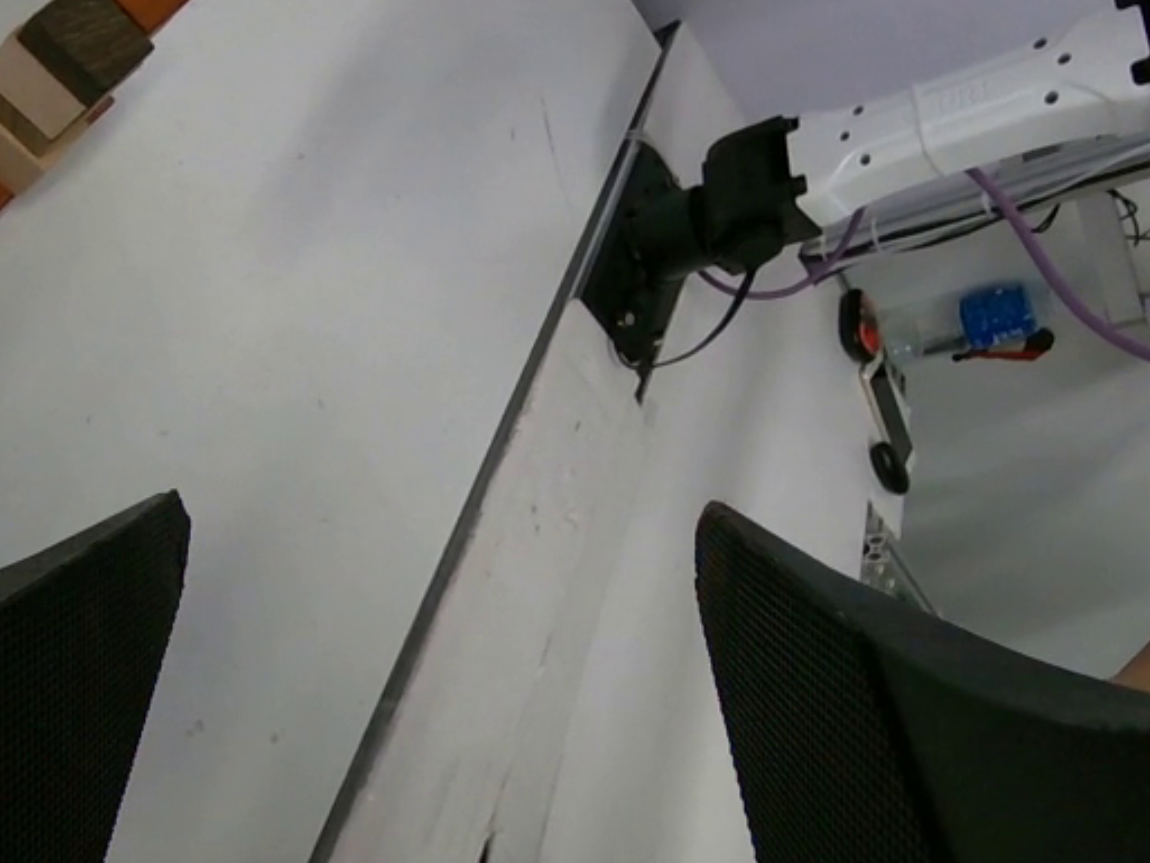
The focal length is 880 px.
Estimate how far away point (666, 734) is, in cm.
62.8
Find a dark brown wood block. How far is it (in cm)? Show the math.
Position in the image: (84, 36)
Edge pixels: (52, 73), (120, 8)
Span in pixels = sqrt((120 - 52)^2 + (73 - 8)^2) = 94 px
Actual span: about 3.2 cm
Depth = focal length * actual span / span in pixels = 880 * 3.2 / 94 = 30.0 cm
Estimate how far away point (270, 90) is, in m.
0.466
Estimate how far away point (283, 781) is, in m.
0.397
